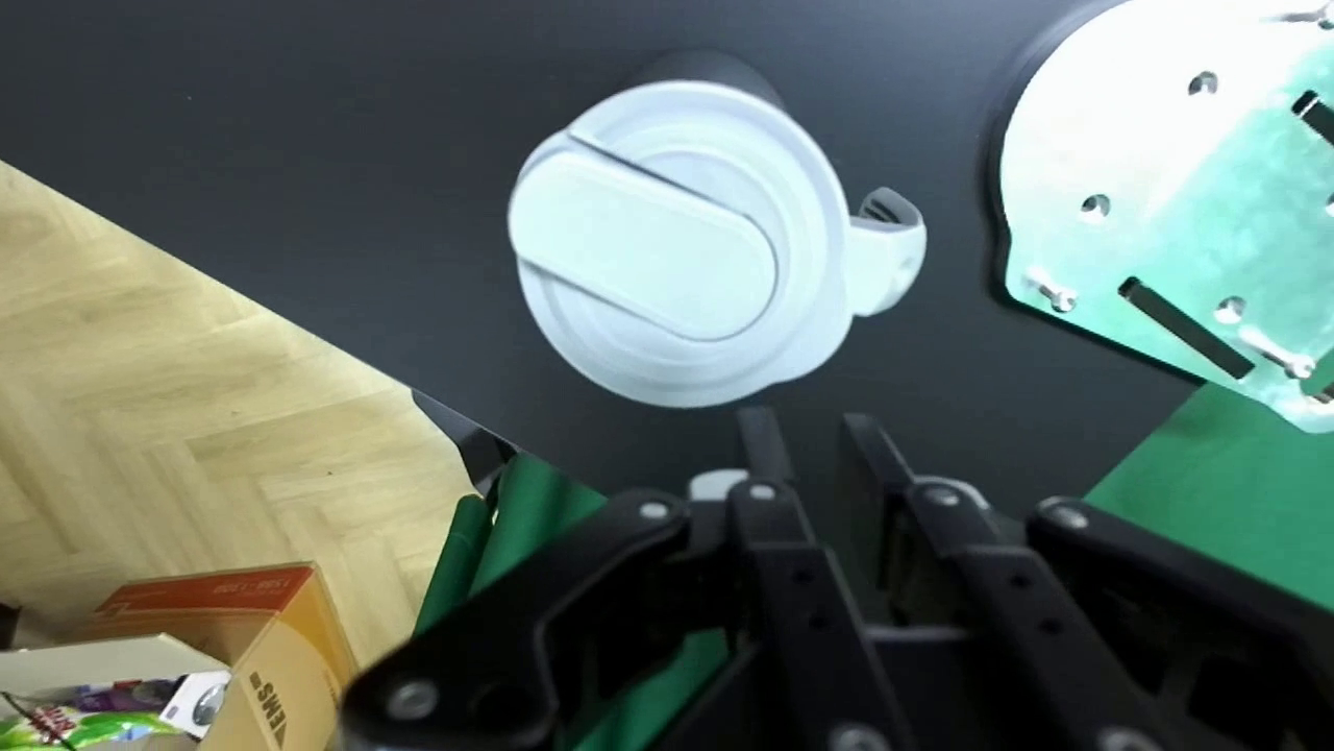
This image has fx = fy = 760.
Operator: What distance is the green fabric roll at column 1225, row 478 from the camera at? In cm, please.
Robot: about 50 cm
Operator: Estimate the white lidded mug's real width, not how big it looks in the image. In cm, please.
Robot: about 9 cm
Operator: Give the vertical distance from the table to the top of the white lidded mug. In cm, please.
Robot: about 24 cm
